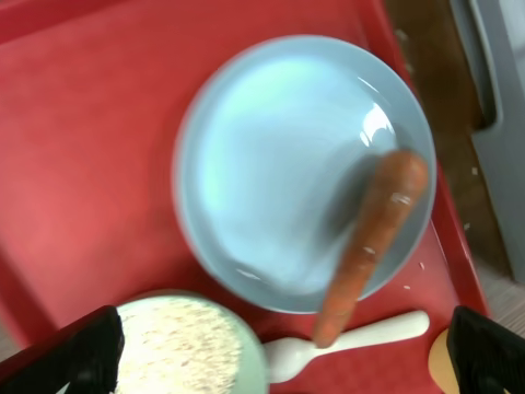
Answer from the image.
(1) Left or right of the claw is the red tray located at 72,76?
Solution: left
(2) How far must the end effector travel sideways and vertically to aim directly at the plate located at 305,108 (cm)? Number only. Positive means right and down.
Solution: (1.2, -1.9)
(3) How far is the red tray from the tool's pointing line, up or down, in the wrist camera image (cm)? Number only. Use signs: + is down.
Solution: -4.6
